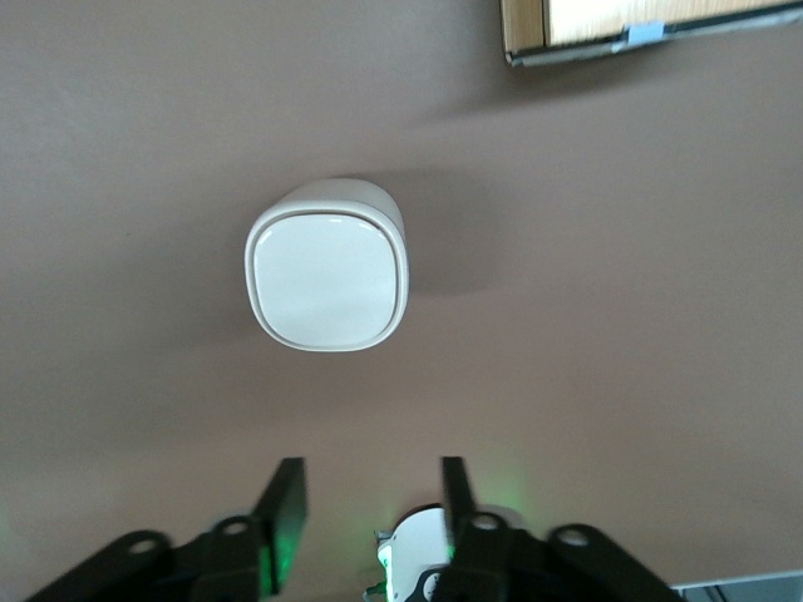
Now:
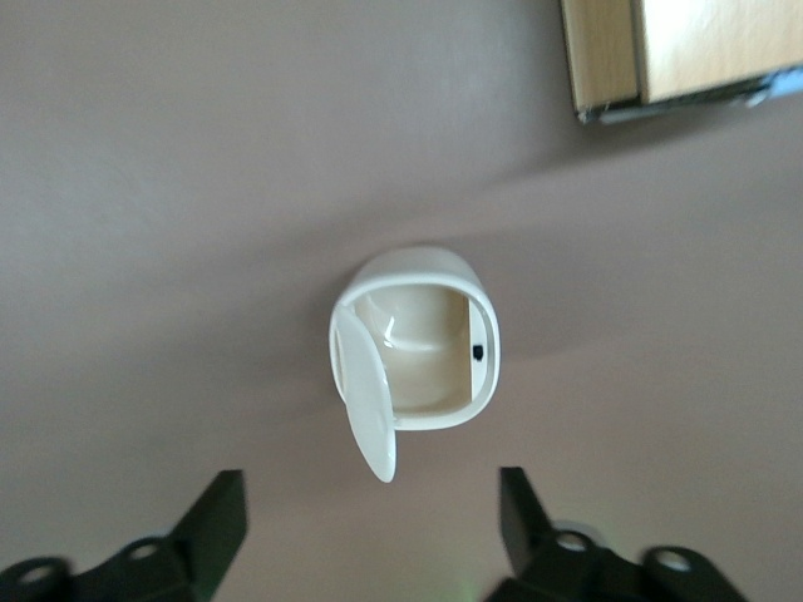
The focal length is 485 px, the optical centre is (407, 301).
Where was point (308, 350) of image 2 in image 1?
[235, 276]
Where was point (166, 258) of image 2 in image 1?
[89, 173]
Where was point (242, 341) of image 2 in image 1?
[170, 263]
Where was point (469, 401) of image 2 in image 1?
[373, 330]
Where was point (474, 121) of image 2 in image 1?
[405, 53]
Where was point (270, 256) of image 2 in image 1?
[197, 178]
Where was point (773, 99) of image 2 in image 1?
[695, 58]
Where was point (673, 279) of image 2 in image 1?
[589, 229]
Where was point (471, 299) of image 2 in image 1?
[382, 232]
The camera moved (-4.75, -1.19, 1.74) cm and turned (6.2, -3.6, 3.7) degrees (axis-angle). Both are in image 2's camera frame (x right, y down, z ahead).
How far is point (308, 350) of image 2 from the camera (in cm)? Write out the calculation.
Match in image 1: (235, 276)
Lens distortion: small
With the camera's turn undone = (235, 276) rotated by (-6.2, 3.6, -3.7) degrees = (269, 338)
Parallax in x = 269 − 308 = -39 px
Pixels from centre = 269 − 407 = -138 px
Depth = (focal length × move right − pixels from centre × move ahead) / parallax = (485 × (-4.75) − (-138) × 1.74) / (-39) = (-2303.75 − (-240.12)) / (-39) = -2063.63 / (-39) = 52.9 cm
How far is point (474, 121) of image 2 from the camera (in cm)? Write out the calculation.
Match in image 1: (405, 53)
Lens distortion: small
With the camera's turn undone = (405, 53) rotated by (-6.2, 3.6, -3.7) degrees = (421, 115)
Parallax in x = 421 − 474 = -53 px
Pixels from centre = 421 − 407 = 14 px
Depth = (focal length × move right − pixels from centre × move ahead) / parallax = (485 × (-4.75) − 14 × 1.74) / (-53) = (-2303.75 − 24.36) / (-53) = -2328.11 / (-53) = 43.9 cm
